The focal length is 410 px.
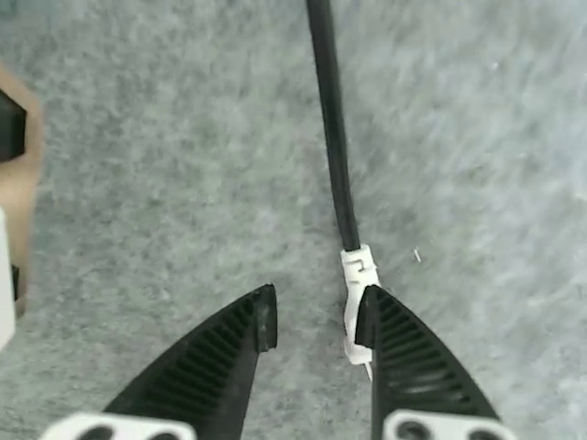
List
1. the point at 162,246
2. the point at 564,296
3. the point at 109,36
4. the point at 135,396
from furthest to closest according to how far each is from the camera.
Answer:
the point at 564,296, the point at 162,246, the point at 109,36, the point at 135,396

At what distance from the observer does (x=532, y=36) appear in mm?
113

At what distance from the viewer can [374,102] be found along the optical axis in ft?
0.39

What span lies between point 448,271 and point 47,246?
13.3cm

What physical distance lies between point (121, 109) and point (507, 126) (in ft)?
0.36

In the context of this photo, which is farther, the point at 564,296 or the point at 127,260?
the point at 564,296

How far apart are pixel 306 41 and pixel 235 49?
1.9cm

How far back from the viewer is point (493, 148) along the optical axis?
127mm

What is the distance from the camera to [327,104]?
11.6 centimetres

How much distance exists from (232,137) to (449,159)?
0.07m

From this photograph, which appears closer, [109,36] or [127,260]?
[109,36]

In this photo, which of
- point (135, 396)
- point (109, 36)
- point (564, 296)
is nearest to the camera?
point (135, 396)

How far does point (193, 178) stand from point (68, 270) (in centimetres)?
5.2

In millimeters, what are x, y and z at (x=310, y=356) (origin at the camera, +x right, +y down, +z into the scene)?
(3, 53, 161)

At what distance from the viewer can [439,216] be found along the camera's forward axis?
13.7 cm

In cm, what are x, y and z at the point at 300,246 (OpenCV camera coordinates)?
(-0.1, 0.9, 13.7)

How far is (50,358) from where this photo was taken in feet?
0.49

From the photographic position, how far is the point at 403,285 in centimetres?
14.9

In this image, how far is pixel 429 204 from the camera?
5.30 inches

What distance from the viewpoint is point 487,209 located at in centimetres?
13.7

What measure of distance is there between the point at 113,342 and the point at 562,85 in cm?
16.7

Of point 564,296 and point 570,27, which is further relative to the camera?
point 564,296

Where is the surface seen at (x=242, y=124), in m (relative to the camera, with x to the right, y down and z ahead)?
(-0.017, -0.027, 0.117)
